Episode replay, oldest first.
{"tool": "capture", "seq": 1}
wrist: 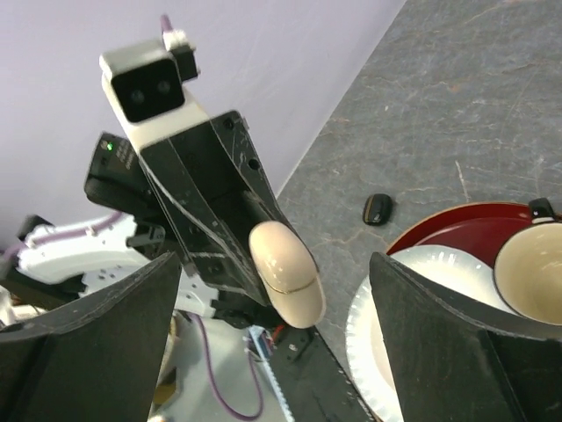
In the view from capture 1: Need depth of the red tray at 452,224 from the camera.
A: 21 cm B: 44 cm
B

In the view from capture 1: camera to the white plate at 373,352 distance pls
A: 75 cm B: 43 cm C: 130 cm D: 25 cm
B

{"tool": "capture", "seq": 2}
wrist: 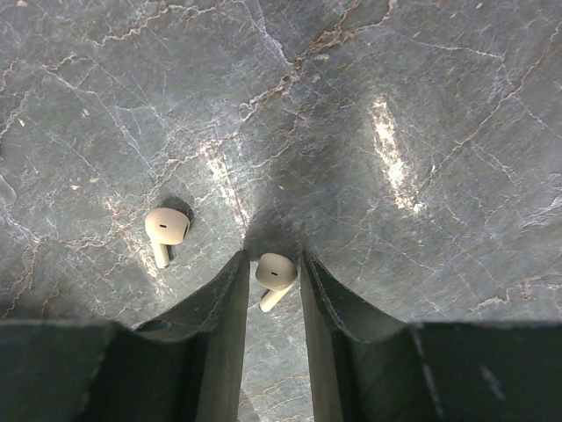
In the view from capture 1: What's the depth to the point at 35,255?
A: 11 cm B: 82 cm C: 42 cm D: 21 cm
C

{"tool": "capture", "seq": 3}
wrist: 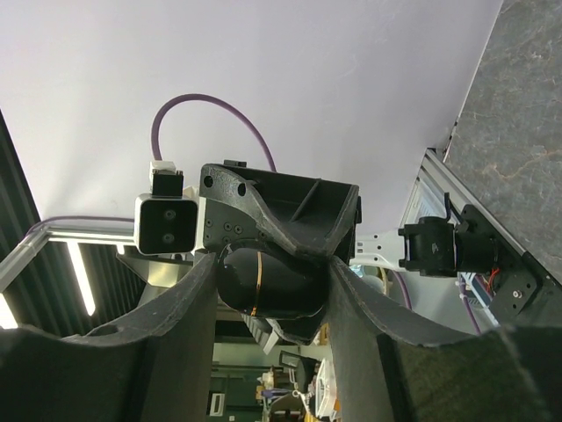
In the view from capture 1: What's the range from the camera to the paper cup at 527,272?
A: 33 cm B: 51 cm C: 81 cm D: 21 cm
A

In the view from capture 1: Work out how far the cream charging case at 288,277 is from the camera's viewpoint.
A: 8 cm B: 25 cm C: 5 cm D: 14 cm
D

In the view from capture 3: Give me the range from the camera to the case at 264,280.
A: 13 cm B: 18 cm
A

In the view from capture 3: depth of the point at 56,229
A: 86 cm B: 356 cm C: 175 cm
A

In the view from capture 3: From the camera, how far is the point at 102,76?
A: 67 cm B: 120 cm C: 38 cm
A

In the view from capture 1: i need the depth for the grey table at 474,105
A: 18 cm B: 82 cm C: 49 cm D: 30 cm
C

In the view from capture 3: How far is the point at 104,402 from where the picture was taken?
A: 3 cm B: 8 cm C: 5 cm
C

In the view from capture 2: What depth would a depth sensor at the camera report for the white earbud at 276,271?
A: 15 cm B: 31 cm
A

